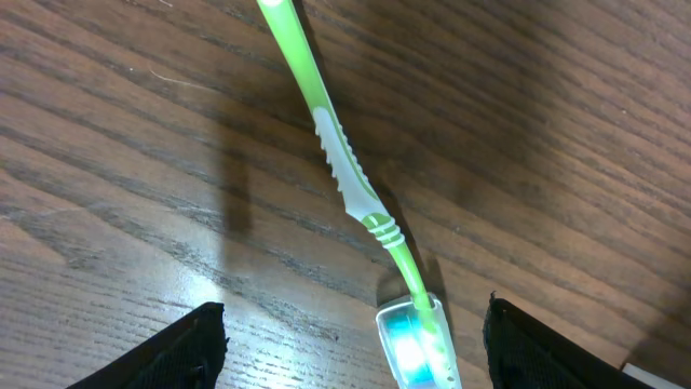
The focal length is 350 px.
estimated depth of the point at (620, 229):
13.7 cm
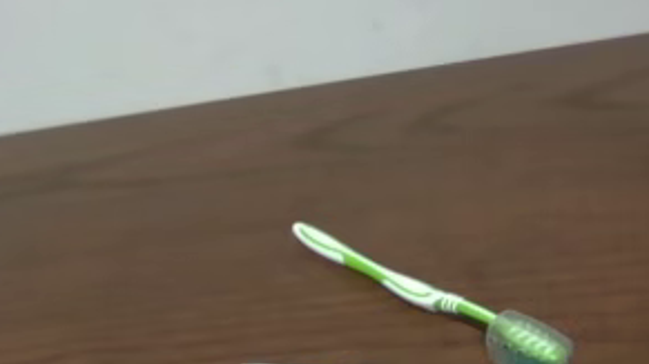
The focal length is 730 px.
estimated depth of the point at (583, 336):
32.6 cm
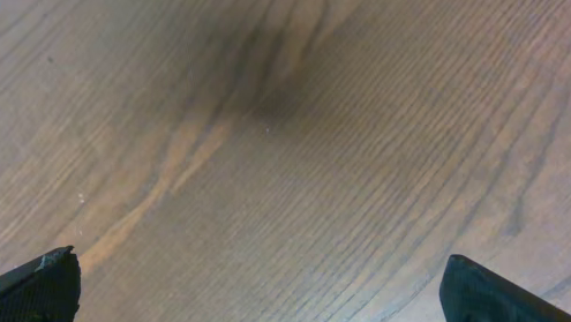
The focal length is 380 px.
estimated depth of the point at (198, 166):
28.4 cm
